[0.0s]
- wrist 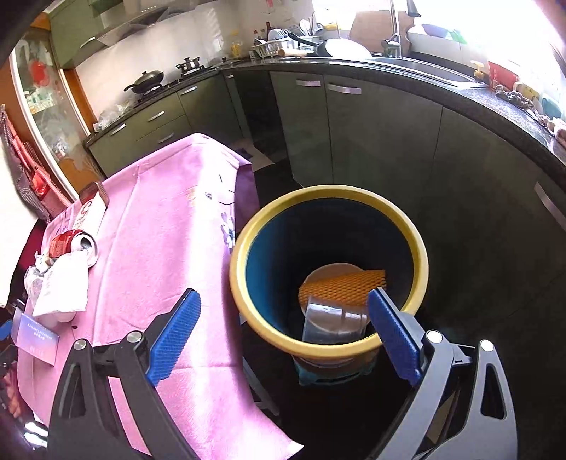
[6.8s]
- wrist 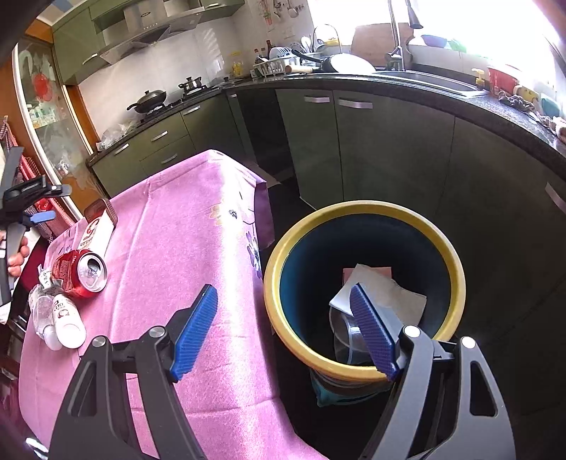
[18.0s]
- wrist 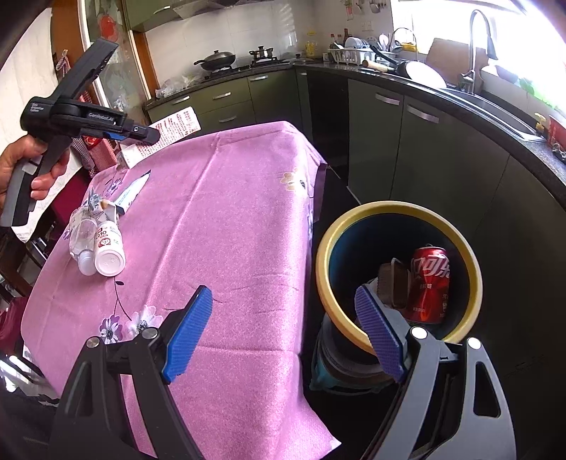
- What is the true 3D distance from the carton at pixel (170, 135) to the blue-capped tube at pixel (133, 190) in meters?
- 0.186 metres or so.
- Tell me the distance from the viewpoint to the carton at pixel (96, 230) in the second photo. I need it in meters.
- Maybe 0.278 metres.
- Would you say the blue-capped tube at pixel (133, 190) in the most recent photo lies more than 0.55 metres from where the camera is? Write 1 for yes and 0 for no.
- 0
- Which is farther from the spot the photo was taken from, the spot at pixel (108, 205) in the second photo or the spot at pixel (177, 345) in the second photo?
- the spot at pixel (108, 205) in the second photo
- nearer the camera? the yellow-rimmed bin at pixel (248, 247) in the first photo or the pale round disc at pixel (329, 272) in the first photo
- Going with the yellow-rimmed bin.
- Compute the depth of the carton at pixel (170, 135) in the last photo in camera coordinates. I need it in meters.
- That's 0.241 metres.
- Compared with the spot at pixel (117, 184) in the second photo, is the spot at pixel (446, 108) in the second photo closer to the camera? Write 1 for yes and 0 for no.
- 1
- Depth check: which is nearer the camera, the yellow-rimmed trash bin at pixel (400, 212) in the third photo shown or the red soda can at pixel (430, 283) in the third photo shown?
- It looks like the red soda can is nearer.
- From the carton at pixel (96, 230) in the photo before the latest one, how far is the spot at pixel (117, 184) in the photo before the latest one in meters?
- 1.621 metres or so.
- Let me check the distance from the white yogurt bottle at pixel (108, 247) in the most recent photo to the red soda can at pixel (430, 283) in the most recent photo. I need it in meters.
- I get 0.418 metres.
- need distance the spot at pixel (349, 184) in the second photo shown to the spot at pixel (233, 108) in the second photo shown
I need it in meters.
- I get 1.256 metres.
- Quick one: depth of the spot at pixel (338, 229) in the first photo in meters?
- Estimated at 0.335 metres.
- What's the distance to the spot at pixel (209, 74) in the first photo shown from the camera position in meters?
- Its depth is about 1.345 metres.
